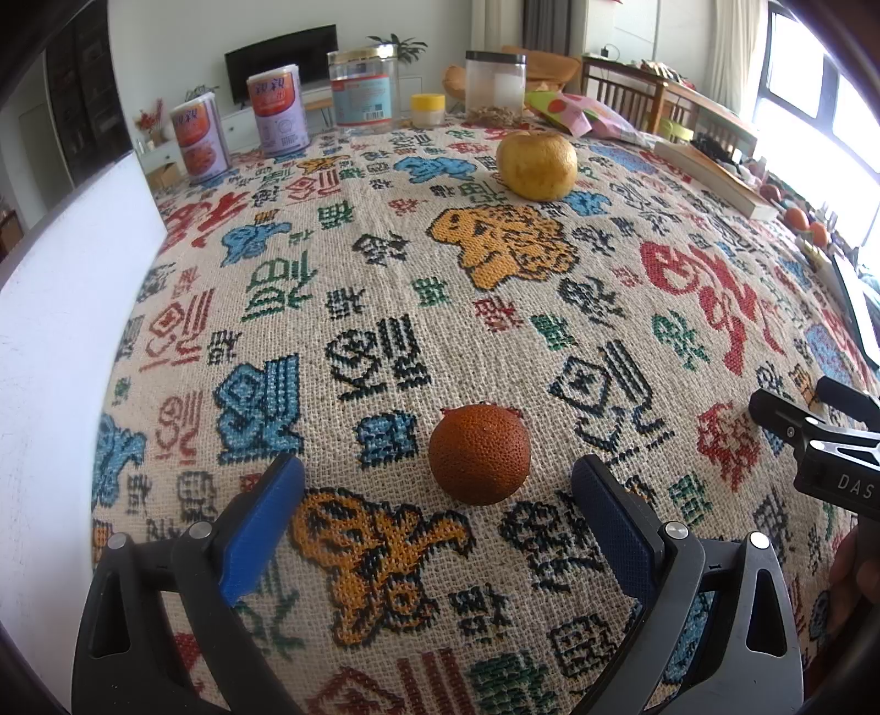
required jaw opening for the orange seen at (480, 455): 0.031 m
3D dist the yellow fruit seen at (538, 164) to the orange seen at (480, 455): 0.210 m
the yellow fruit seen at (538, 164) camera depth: 0.204 m
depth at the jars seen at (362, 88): 0.308 m
